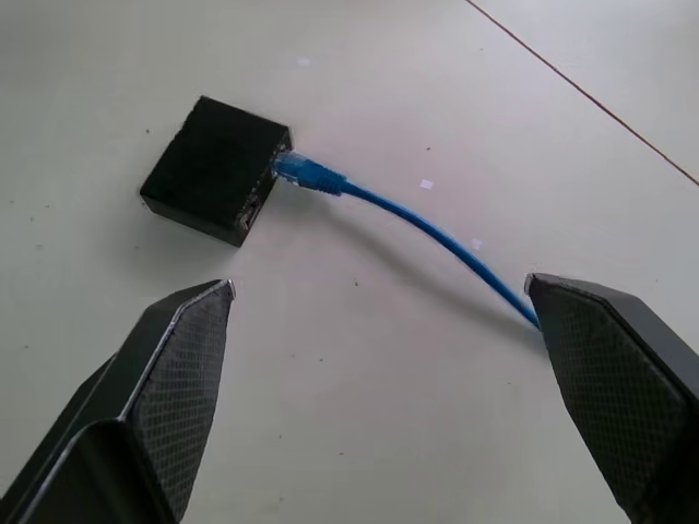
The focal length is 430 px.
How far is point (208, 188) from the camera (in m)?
0.184
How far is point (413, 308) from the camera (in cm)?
19.1
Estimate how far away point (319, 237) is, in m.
0.200
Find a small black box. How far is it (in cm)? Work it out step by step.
Location: (210, 182)
Edge pixels: (188, 225), (244, 111)
Span in pixels = √((244 - 188)² + (225 - 111)²) = 127 px
True span ≈ 5.8 cm
Distance = focal length × true span / span in pixels = 430 × 5.8 / 127 = 19.6 cm
